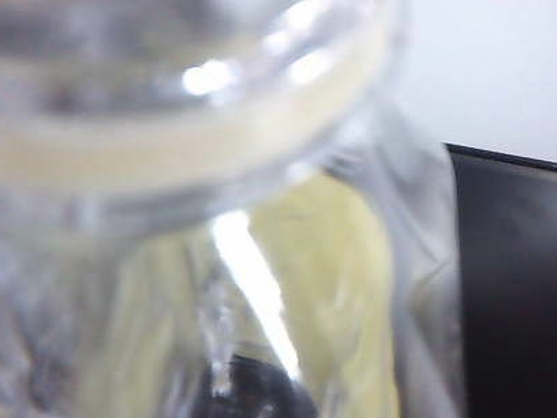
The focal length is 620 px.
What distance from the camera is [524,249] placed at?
204mm

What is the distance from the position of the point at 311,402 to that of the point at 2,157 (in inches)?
5.09

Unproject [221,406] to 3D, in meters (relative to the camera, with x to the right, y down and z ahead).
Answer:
(-0.016, 0.056, 0.175)

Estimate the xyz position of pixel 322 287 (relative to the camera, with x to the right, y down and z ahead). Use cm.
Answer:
(1.4, 2.4, 19.1)

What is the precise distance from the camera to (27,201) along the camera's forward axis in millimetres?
207

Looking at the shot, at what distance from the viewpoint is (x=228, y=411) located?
6.88 inches

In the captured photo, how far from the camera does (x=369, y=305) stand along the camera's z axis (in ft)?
0.626

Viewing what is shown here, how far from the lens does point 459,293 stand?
20.1 cm

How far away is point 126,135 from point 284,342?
91mm

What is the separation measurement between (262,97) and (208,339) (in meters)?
0.095

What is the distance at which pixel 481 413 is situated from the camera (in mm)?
194

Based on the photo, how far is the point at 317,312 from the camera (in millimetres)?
188

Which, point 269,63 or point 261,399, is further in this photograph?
point 269,63

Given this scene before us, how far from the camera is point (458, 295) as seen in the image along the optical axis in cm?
20.1

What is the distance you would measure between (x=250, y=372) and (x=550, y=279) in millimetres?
101

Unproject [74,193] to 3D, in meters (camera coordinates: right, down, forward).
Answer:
(-0.069, -0.005, 0.210)

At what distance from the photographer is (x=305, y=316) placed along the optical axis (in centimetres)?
18.8

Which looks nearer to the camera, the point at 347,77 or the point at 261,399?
the point at 261,399

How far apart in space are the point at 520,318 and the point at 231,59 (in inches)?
5.38

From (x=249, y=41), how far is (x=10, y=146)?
95 mm
